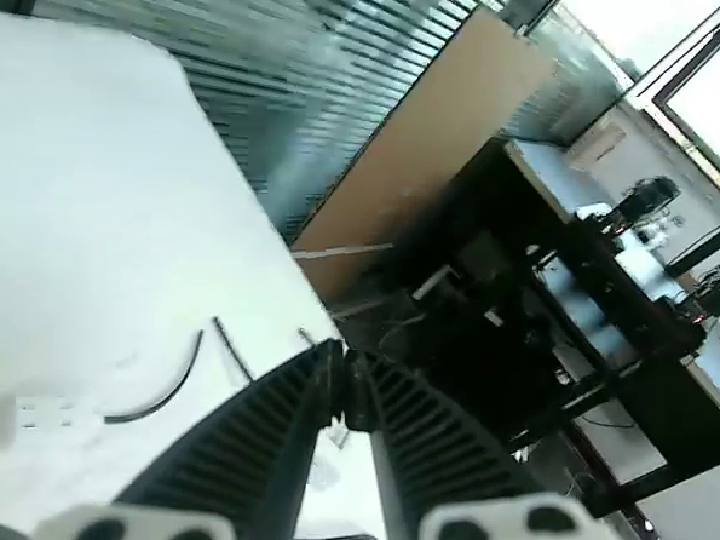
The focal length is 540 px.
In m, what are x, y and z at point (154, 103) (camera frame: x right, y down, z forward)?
(-0.231, -0.187, 0.624)

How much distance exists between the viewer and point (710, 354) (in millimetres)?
1380

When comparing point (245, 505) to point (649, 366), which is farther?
point (649, 366)

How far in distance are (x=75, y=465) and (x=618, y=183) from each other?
196.1 centimetres

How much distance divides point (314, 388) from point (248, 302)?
43.7 centimetres

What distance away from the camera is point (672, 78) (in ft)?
5.78

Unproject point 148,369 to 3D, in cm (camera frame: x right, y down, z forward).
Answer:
(-16.1, 7.6, 42.2)

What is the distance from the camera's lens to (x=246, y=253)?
1.858 feet

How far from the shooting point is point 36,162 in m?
0.48

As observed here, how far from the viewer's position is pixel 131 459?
0.38 m

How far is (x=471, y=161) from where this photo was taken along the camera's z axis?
4.967 ft

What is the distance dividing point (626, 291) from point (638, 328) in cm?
9.1

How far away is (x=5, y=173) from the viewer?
45.0 centimetres

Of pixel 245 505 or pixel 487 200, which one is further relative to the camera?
pixel 487 200

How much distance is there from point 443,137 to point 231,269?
2.928 ft

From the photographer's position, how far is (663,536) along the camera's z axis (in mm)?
2029

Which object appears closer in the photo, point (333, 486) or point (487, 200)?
point (333, 486)

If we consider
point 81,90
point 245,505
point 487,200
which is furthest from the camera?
point 487,200

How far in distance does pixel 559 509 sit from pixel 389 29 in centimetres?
102.7

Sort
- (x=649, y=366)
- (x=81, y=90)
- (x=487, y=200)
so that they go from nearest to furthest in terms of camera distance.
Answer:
(x=81, y=90) < (x=649, y=366) < (x=487, y=200)

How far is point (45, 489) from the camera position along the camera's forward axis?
33.6 centimetres

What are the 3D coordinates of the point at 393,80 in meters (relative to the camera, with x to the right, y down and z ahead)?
(0.069, -0.386, 1.112)

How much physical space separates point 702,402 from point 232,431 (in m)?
1.51
